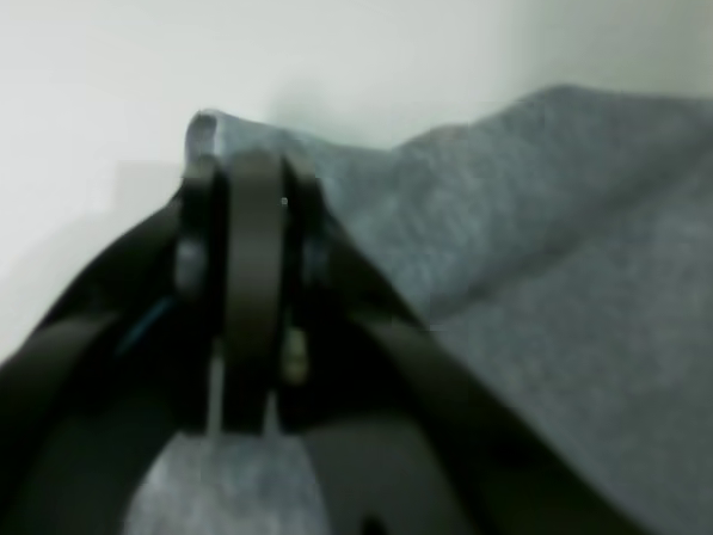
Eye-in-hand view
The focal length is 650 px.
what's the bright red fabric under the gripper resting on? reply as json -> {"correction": "the fabric is grey, not bright red", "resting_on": "a pale, whitish surface"}
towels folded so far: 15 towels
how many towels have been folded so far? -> 15 towels have been folded so far.
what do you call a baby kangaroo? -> a baby kangaroo is called a joey.
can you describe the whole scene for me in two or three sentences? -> a grey piece of fabric with soft folds is spread over a plain, light surface. dark, blurry gripper parts reach in from the bottom left and cover some of it. the pale background shows at the top and left.
what is distance of pixel (63, 78) to the camera
Measure in cm. -> 16 cm
Please report the distance between the lens and the cloth at pixel (669, 297). Measure in cm. -> 19 cm
Of pixel (143, 271) and pixel (510, 55), which has the smaller depth? -> Pixel (143, 271)
How far apart, point to point, are the cloth at pixel (669, 297) and pixel (143, 271), in cm? -> 15 cm
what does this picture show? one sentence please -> a close-up of a dark gripper over a piece of grey fabric that's lying on a pale surface.
